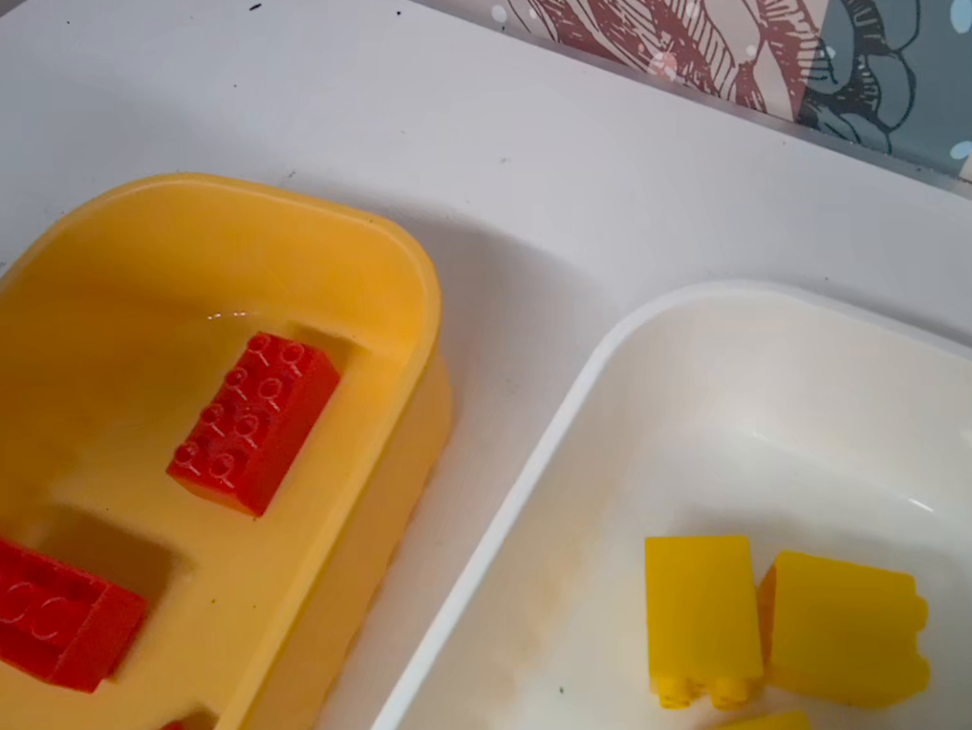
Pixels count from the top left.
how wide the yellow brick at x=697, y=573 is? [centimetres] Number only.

3.1

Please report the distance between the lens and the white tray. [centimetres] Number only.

23.3

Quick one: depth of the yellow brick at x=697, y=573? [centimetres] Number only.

19.2

